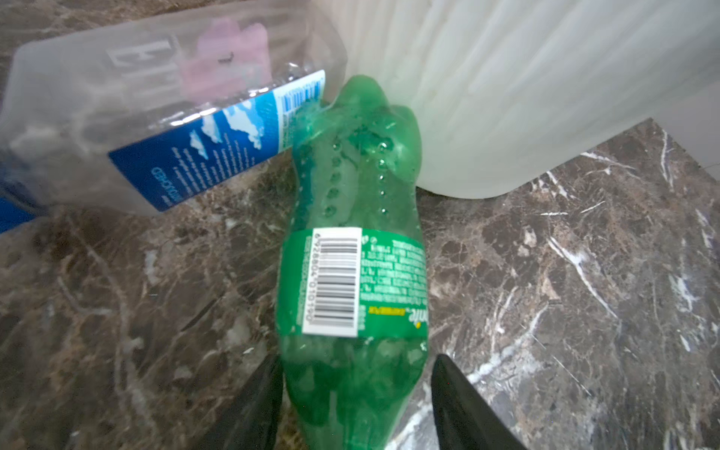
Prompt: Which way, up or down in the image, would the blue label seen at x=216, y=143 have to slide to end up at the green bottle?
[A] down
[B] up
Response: A

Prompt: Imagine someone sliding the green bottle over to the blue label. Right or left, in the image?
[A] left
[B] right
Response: A

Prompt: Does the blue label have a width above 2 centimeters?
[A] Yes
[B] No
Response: A

